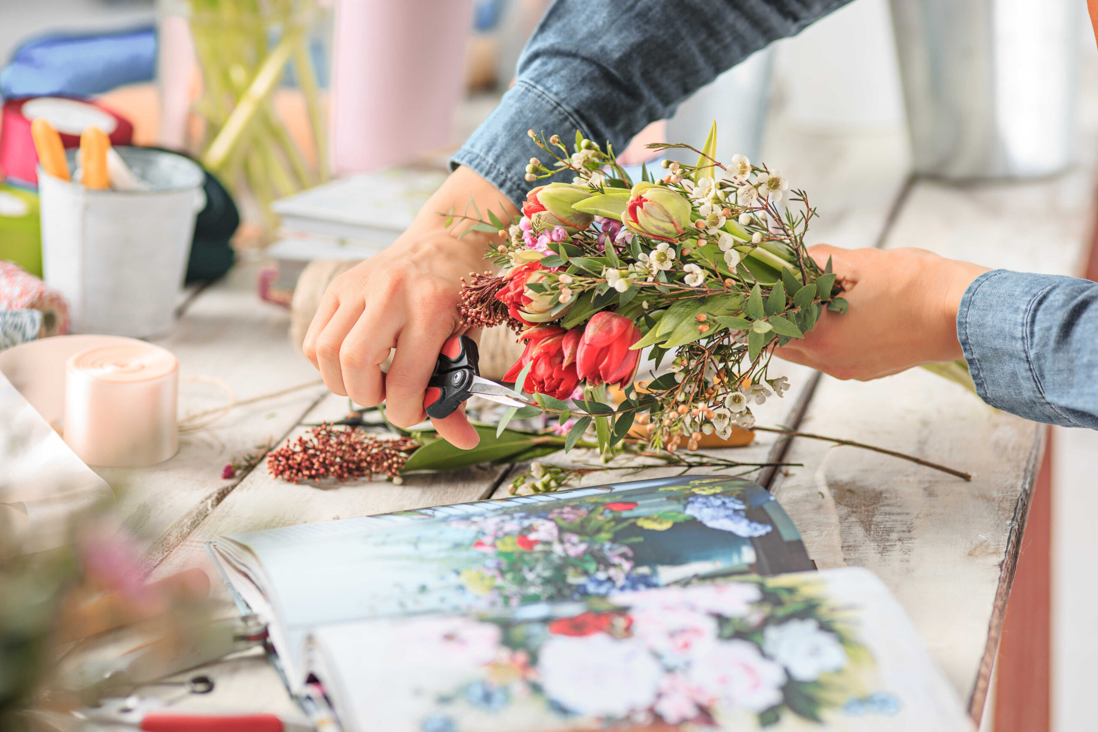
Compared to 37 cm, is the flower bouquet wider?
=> Nope.
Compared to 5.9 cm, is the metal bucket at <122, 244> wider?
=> Yep.
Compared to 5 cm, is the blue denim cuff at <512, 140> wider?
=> Yep.
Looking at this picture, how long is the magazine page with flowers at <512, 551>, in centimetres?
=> Looks like 27.9 cm.
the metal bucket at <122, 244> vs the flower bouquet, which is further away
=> The metal bucket is further away.
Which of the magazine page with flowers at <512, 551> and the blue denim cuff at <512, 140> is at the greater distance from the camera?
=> It's the blue denim cuff.
